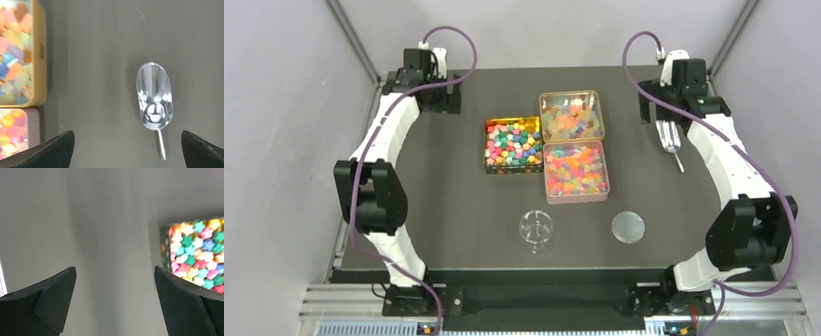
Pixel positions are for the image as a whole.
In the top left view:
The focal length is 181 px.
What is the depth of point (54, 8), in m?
0.313
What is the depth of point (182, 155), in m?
0.361
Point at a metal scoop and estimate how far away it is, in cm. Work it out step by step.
Pixel: (155, 100)
Opposite edges: (150, 62), (163, 159)
Size in the image = √((163 - 150)² + (159 - 62)²) = 98 px
True size ≈ 18.9 cm
Depth = focal length · true size / size in the image = 181 · 18.9 / 98 = 34.9 cm
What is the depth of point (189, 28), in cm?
35.4
